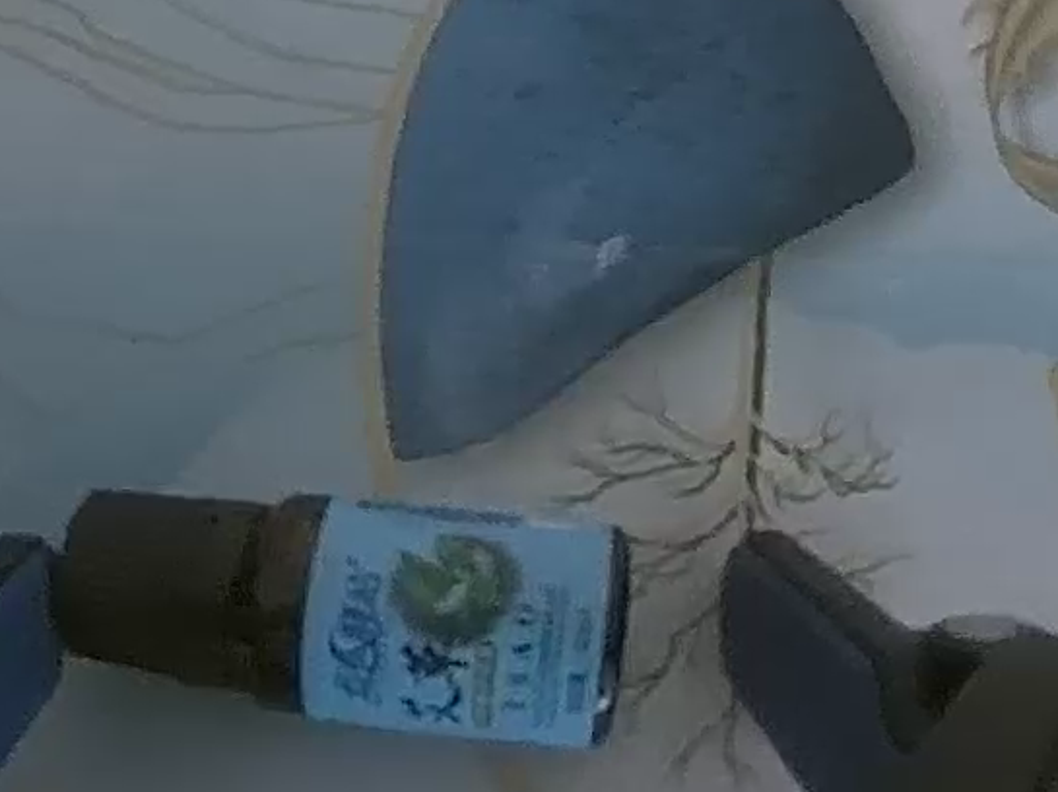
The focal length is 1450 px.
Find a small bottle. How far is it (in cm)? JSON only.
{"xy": [340, 612], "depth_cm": 13.3}
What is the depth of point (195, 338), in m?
0.188
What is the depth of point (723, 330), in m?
0.182
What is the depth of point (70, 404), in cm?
18.4
